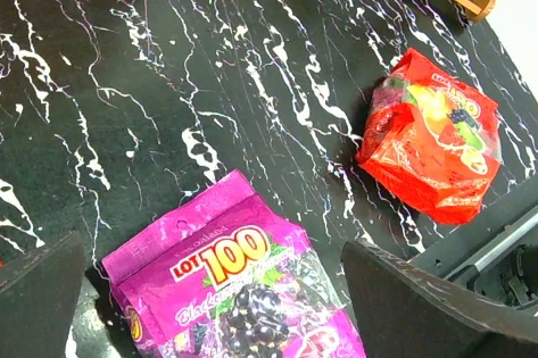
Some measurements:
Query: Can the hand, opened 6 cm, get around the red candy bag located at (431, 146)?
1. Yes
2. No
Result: 2
